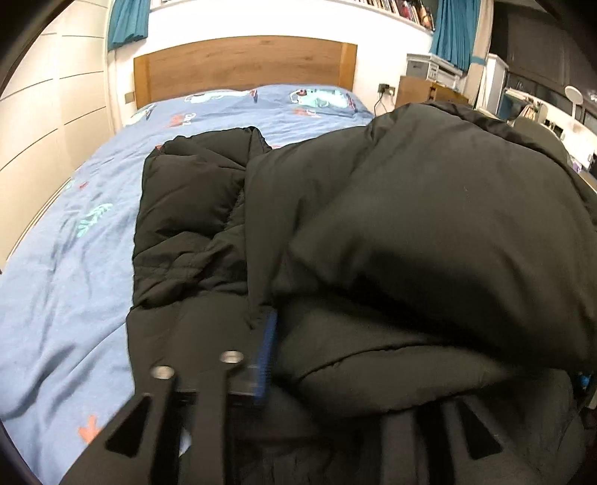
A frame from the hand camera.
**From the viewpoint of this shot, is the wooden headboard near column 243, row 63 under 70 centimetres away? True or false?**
False.

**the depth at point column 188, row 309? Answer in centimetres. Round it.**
13 centimetres.

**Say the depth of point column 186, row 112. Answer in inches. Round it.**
31 inches.

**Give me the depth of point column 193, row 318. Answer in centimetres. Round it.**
12 centimetres.

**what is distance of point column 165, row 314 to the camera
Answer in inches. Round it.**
5 inches.

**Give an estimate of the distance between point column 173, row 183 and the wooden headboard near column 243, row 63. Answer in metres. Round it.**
1.54 metres.

